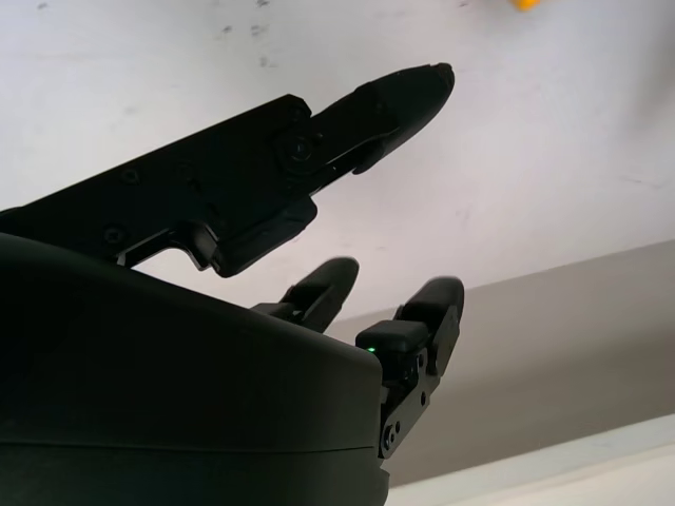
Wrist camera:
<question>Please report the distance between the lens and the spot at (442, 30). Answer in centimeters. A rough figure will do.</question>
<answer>31</answer>
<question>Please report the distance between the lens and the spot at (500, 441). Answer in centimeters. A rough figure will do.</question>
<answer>86</answer>
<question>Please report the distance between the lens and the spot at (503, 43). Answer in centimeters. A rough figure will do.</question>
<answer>33</answer>
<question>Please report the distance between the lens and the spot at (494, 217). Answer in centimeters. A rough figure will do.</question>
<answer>55</answer>
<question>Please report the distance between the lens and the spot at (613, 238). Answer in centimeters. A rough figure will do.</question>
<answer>68</answer>
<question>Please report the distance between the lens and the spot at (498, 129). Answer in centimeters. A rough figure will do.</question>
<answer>42</answer>
